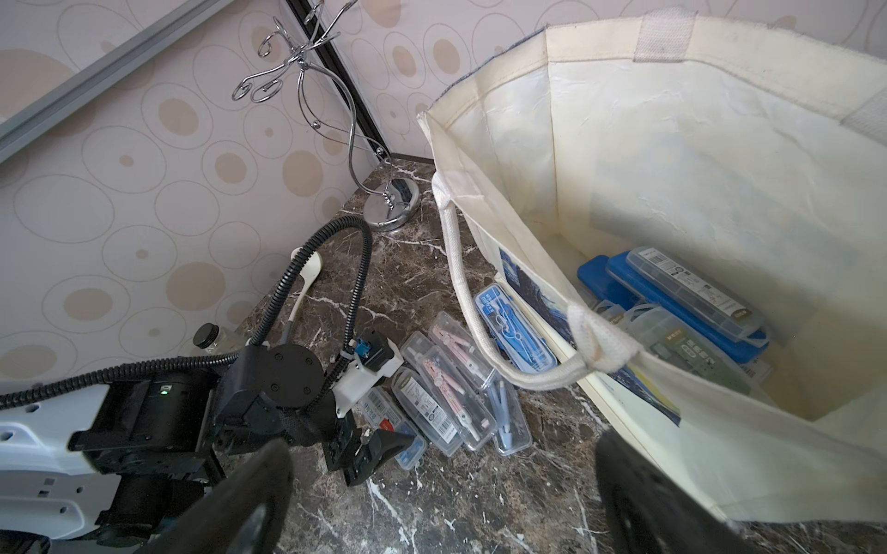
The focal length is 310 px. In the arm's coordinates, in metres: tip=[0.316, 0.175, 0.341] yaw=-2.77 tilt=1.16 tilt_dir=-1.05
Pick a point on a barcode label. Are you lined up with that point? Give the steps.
Barcode label: pixel (429, 408)
Going straight down, the gripper lands at: (543, 513)
Error right in the image ≈ -0.130 m
Error up in the image ≈ 0.110 m
Image right, in the arm's axes = (cos(yaw), sin(yaw)) = (cos(-2.77), sin(-2.77)) = (-0.932, -0.363)
Image up, in the arm's axes = (-sin(yaw), cos(yaw)) = (0.363, -0.932)
Move = error right × image right + error up × image up = -0.130 × (-0.932, -0.363) + 0.110 × (0.363, -0.932) = (0.161, -0.055) m
New position = tip + move = (0.316, 0.175) + (0.161, -0.055) = (0.477, 0.120) m
Length of the move = √(0.161² + (-0.055)²) = 0.170 m
Lined up (within 0.02 m)? 0.170 ≥ 0.02, so no
